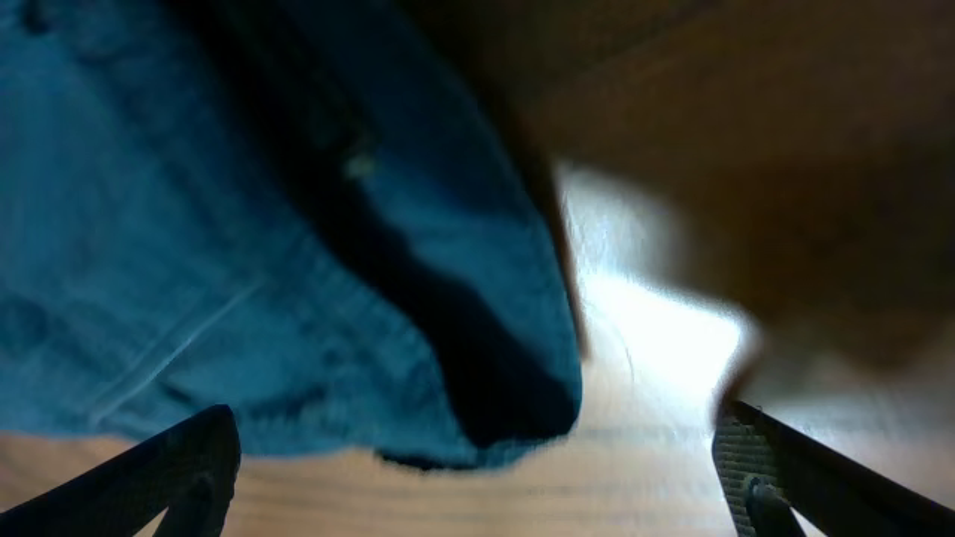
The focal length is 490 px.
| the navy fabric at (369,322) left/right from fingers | 2.3 cm to the left. |
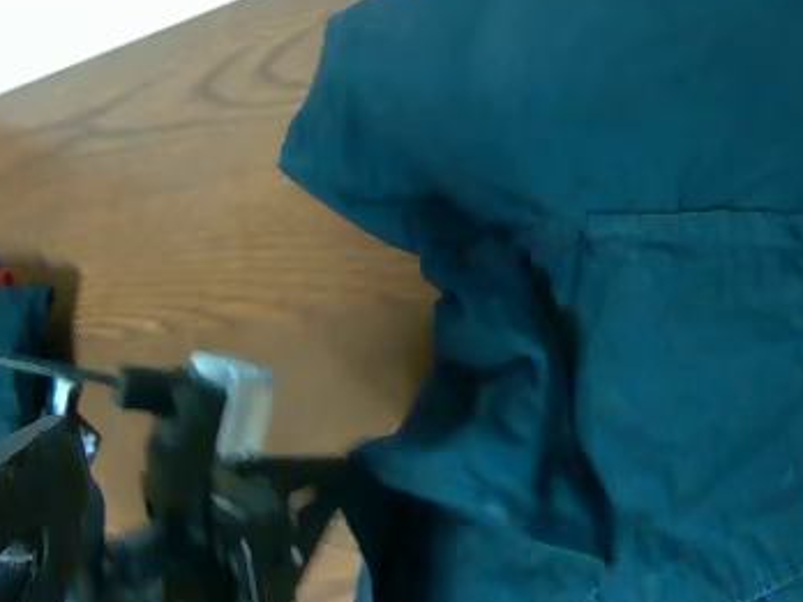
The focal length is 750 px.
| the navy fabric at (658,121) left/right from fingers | 13.9 cm to the right. |
